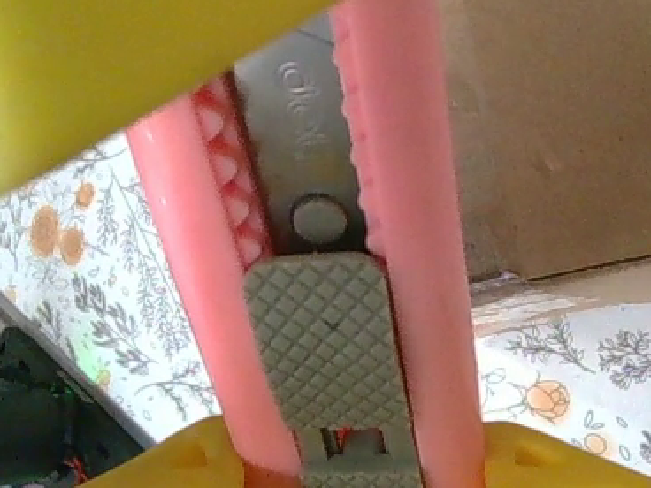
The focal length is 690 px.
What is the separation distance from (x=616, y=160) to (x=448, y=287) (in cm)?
8.3

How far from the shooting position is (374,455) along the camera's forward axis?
0.08 metres

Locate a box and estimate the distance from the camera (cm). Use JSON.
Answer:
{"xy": [581, 110], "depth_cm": 14.0}

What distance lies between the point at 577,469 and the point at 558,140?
0.273ft

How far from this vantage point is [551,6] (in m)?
0.15

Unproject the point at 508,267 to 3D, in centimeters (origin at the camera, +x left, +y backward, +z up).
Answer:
(-3.9, -14.6, -0.5)

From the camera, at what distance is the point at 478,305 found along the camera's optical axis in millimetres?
153

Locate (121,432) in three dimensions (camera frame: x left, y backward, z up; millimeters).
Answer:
(134, -467, -123)

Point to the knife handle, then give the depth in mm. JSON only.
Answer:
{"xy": [333, 349], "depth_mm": 71}

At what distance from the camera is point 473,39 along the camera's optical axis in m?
0.16

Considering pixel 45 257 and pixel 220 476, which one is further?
pixel 45 257

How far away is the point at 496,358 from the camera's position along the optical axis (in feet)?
1.05

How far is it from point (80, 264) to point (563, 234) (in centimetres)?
44.5

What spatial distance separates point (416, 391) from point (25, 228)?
55.7cm

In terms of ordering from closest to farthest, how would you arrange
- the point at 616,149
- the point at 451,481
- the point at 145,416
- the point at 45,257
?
the point at 451,481, the point at 616,149, the point at 145,416, the point at 45,257

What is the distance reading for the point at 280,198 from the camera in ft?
0.23

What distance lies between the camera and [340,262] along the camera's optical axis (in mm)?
66

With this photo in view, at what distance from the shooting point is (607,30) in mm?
139

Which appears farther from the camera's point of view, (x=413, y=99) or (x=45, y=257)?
(x=45, y=257)
